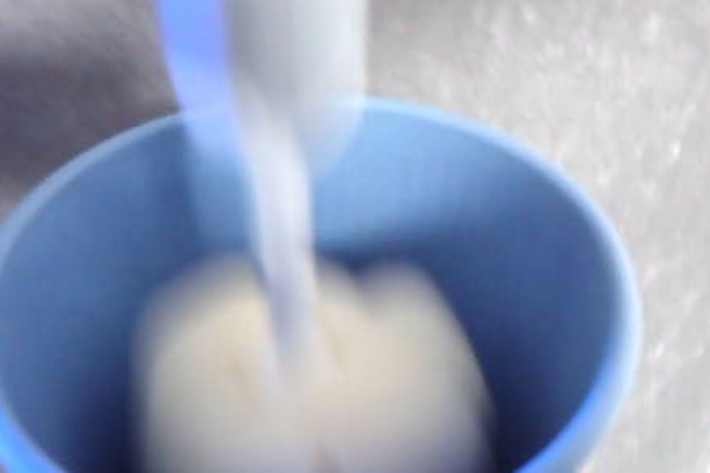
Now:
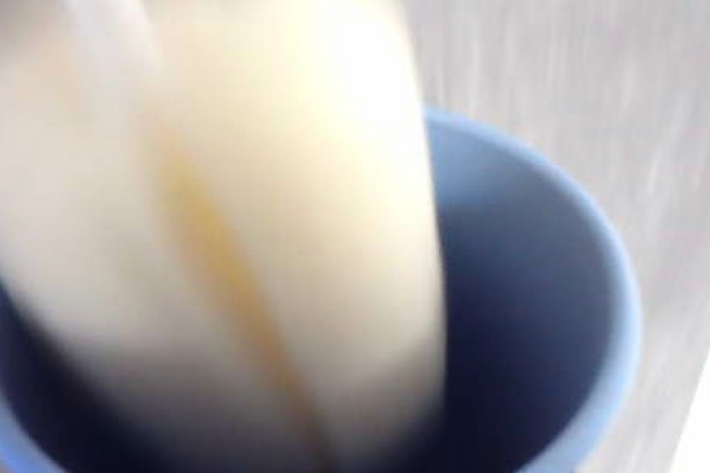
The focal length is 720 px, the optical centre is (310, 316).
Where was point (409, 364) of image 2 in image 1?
out of view
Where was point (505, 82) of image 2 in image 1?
hidden
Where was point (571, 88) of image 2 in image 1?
hidden
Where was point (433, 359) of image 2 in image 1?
out of view
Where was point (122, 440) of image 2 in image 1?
moved
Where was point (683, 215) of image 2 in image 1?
[684, 379]
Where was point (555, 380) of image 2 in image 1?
on the gripper
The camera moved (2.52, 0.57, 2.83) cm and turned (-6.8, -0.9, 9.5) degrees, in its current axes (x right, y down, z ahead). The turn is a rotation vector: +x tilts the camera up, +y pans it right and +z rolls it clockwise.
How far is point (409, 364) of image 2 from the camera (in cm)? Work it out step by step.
Match in image 1: out of view, so can't triangulate
Estimated depth ≈ 12.4 cm
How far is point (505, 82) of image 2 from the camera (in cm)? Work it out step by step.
Match in image 1: hidden, so can't triangulate
Estimated depth ≈ 27.7 cm
